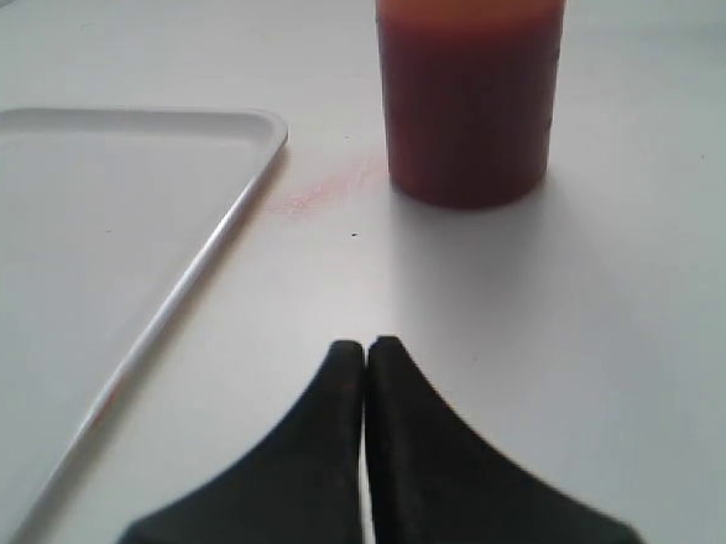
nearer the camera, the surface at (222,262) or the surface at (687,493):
the surface at (687,493)
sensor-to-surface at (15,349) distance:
21.6 centimeters
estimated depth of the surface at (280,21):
46.0 centimeters
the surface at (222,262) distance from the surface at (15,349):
7.7 centimeters
